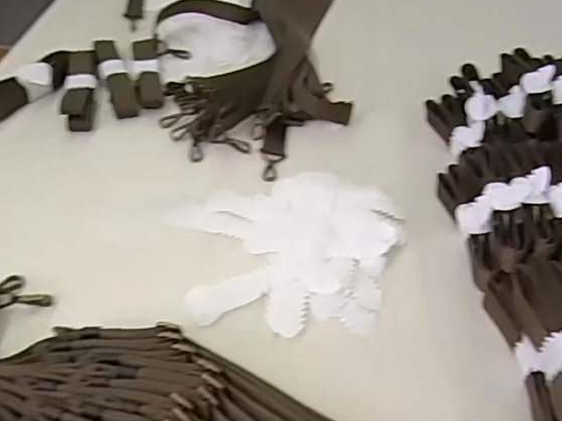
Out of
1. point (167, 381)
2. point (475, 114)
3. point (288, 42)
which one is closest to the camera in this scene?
point (167, 381)

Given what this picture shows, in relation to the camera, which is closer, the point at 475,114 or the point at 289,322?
the point at 289,322

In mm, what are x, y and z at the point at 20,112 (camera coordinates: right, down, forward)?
(-403, -152, 921)

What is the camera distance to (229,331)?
0.67 metres

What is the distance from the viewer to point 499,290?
68.0cm

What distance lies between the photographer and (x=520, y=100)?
2.770ft

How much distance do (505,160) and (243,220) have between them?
365 mm

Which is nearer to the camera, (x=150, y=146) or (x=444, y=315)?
(x=444, y=315)

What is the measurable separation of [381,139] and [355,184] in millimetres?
121

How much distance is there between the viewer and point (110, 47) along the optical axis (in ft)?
3.40

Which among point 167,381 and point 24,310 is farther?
point 24,310

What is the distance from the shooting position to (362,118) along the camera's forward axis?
0.95 metres

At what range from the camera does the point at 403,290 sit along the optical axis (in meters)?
0.71

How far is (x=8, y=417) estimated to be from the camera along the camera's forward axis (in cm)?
55.5

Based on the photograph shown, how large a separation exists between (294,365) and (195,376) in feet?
0.39

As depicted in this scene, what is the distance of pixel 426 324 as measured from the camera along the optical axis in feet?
2.24

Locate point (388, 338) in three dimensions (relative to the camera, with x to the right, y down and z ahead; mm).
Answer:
(122, 145, 668)

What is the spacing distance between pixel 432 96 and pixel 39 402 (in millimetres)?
712

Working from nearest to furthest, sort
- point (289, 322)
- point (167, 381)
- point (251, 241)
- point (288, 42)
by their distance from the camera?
point (167, 381) < point (289, 322) < point (251, 241) < point (288, 42)

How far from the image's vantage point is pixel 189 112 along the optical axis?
93.4cm

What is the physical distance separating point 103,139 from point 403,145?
0.46 m

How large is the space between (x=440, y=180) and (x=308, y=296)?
0.27 meters

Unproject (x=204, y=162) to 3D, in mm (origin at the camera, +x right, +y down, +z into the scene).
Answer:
(-112, -72, 869)
